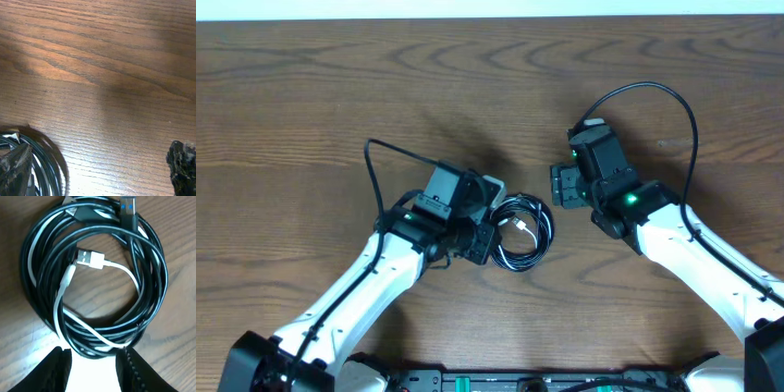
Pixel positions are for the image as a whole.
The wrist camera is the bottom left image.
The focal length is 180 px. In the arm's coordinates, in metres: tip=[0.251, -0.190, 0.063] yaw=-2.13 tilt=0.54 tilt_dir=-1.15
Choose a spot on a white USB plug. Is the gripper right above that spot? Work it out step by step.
White USB plug: at (90, 258)
Where the gripper would land: (71, 333)
Offset right in the picture: about 0.020 m
Offset up in the picture: about 0.067 m
Picture right, in the arm's axes = (cos(yaw), sin(yaw)) = (cos(-2.13), sin(-2.13)) = (-0.531, -0.848)
Picture up, in the arm's axes = (-sin(yaw), cos(yaw)) = (0.848, -0.531)
Move = offset right * picture right + offset up * picture up = 0.020 * (-0.531, -0.848) + 0.067 * (0.848, -0.531) = (0.046, -0.053) m
Target = tip + move = (0.251, -0.190) + (0.046, -0.053) = (0.297, -0.243) m
Length of the move = sqrt(0.046^2 + (-0.053)^2) = 0.070 m
Lined up (within 0.02 m)? 0.070 >= 0.02, so no
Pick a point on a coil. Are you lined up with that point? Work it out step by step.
Coil: at (96, 278)
Where the gripper would land: (71, 333)
Offset right in the picture: about 0.027 m
Offset up in the picture: about 0.049 m
Picture right, in the arm's axes = (cos(yaw), sin(yaw)) = (cos(-2.13), sin(-2.13)) = (-0.531, -0.848)
Picture up, in the arm's axes = (-sin(yaw), cos(yaw)) = (0.848, -0.531)
Move = offset right * picture right + offset up * picture up = 0.027 * (-0.531, -0.848) + 0.049 * (0.848, -0.531) = (0.027, -0.049) m
Target = tip + move = (0.251, -0.190) + (0.027, -0.049) = (0.278, -0.239) m
Length of the move = sqrt(0.027^2 + (-0.049)^2) = 0.056 m
Lined up (within 0.02 m)? 0.056 >= 0.02, so no
